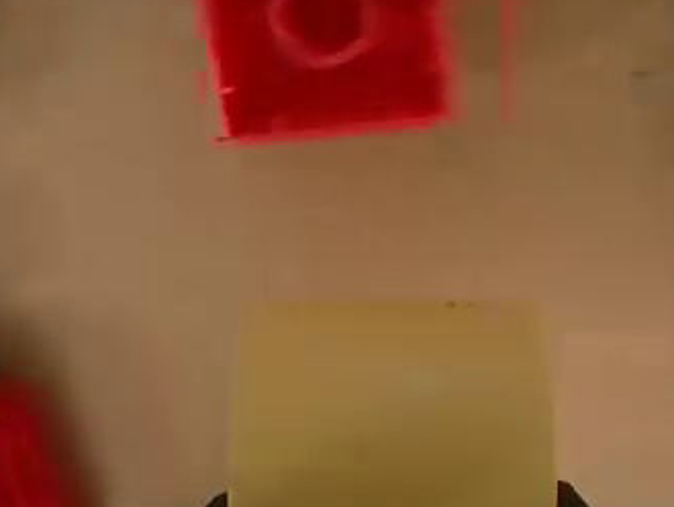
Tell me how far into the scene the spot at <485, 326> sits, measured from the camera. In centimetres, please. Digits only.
8.5

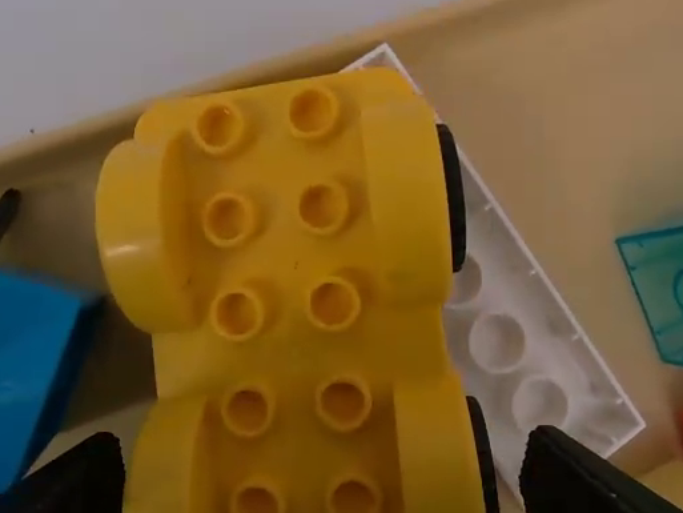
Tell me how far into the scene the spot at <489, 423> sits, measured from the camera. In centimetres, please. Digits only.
11.0

